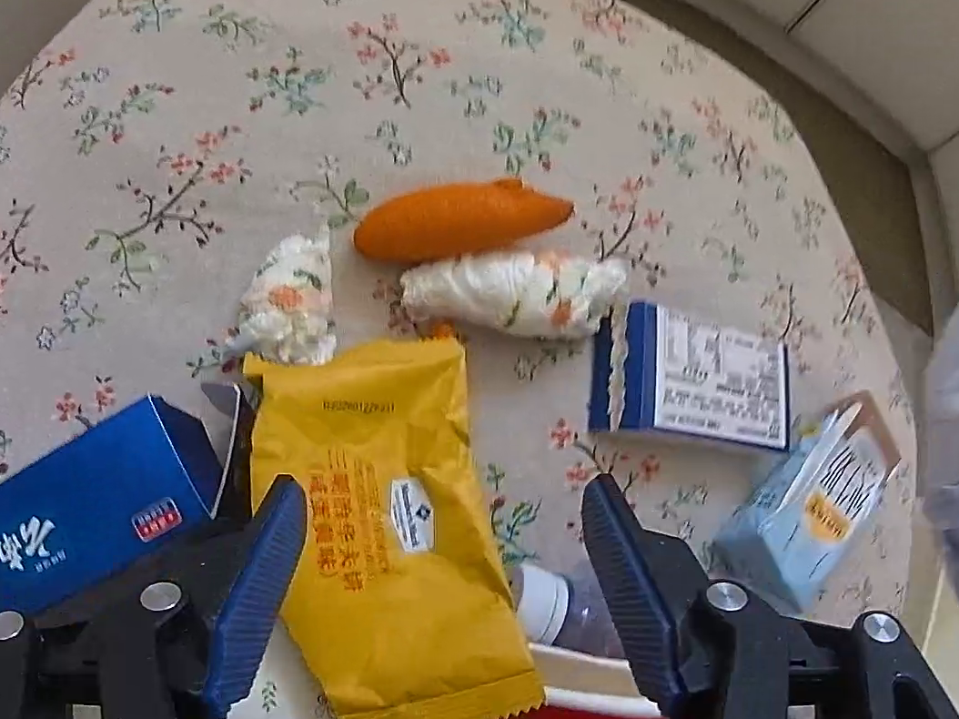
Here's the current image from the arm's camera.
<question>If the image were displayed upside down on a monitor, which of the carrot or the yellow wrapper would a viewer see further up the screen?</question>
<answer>the yellow wrapper</answer>
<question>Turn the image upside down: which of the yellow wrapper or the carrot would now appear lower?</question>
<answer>the carrot</answer>
